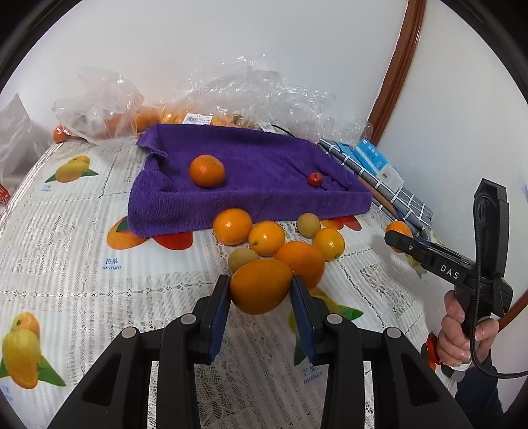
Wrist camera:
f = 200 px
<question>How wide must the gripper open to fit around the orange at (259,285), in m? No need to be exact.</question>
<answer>The real width of the orange at (259,285) is roughly 0.03 meters.</answer>
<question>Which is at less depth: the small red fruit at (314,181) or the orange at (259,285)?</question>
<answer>In this photo, of the small red fruit at (314,181) and the orange at (259,285), the one closer to the camera is the orange.</answer>
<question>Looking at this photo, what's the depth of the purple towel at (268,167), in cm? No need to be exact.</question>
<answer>Relative to the camera, the purple towel at (268,167) sits at a depth of 32 centimeters.</answer>
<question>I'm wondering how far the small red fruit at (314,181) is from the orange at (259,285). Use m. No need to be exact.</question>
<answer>A string stretched from the orange at (259,285) to the small red fruit at (314,181) would measure 0.24 meters.</answer>
